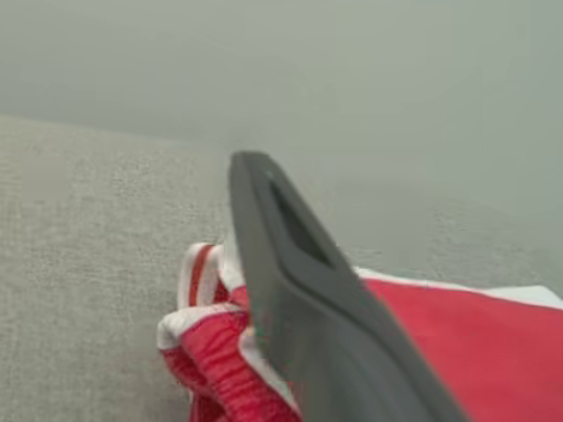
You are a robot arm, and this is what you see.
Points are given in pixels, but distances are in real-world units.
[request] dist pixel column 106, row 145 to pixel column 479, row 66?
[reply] That's roughly 0.528 meters.
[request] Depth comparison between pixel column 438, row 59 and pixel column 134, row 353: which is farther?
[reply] Probably pixel column 438, row 59.
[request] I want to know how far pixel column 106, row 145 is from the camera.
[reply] 0.369 meters, roughly.
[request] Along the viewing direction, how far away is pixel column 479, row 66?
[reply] About 0.794 meters from the camera.
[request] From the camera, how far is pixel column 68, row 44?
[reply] Somewhere near 0.661 meters.
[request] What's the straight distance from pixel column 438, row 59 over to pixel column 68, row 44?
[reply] It's about 0.381 meters.
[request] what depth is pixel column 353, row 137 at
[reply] Maybe 0.819 meters.
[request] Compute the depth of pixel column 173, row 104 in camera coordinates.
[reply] 0.738 meters.
